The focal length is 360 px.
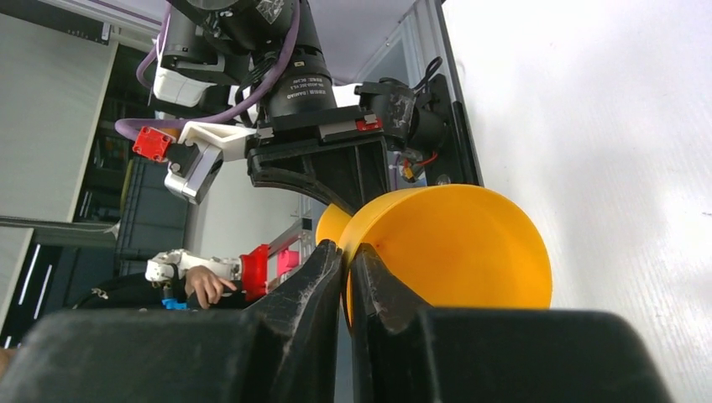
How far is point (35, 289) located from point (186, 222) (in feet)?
3.353

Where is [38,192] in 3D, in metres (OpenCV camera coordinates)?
(-1.998, -0.046, 2.271)

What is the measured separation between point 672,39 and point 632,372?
419 mm

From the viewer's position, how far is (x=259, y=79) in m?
0.274

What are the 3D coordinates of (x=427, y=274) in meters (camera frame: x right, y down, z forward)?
(0.036, 0.036, 0.173)

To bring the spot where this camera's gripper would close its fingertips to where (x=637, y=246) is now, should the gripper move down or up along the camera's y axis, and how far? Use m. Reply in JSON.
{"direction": "down", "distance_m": 0.023}

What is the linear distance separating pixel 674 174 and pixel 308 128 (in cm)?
30.8

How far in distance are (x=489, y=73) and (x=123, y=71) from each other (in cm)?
318.1

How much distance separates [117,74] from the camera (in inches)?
110.17

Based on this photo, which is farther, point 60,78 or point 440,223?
point 60,78

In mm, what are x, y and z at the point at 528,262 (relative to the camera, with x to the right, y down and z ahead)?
(78, 28, 160)

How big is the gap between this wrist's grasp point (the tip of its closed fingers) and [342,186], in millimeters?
136

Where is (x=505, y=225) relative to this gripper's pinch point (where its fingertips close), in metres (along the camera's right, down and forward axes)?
(0.071, -0.007, 0.012)

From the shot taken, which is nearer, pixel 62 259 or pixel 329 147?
pixel 329 147

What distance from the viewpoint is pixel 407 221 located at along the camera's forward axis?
166 mm

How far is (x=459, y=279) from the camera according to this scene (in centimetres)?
17.1

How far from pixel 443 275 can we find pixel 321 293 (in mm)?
100

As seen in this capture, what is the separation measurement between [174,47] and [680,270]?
0.446 metres

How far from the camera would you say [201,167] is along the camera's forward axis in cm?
25.3

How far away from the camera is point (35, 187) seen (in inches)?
89.39

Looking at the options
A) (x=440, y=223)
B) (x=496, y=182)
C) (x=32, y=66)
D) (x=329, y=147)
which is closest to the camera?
(x=440, y=223)

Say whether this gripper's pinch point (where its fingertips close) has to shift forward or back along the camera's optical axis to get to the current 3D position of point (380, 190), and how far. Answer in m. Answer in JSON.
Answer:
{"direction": "forward", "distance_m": 0.142}

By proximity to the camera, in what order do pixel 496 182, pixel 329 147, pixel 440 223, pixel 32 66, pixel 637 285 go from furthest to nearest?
1. pixel 32 66
2. pixel 496 182
3. pixel 637 285
4. pixel 329 147
5. pixel 440 223

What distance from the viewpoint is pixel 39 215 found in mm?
2243

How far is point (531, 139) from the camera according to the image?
427 millimetres

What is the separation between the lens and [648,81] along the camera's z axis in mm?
329
